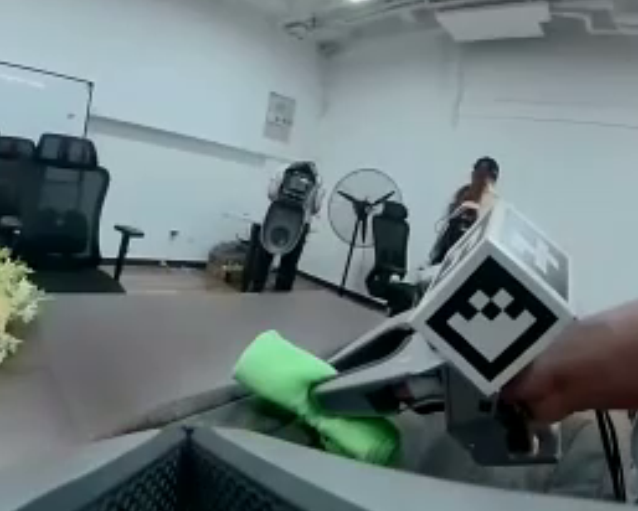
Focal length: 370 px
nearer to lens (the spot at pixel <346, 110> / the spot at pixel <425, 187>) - the spot at pixel <425, 187>
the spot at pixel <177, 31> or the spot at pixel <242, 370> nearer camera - the spot at pixel <242, 370>
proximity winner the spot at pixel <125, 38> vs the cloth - the cloth
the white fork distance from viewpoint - white fork not visible
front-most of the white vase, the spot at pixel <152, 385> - white vase not found
